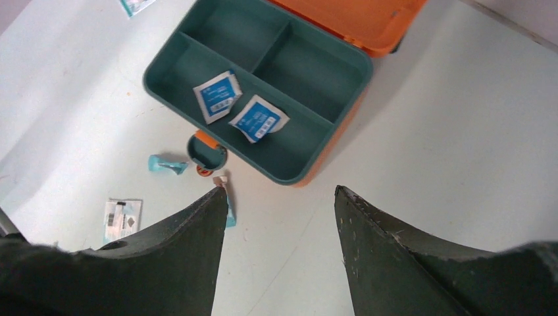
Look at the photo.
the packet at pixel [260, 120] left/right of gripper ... left
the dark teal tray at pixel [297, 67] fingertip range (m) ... 0.204
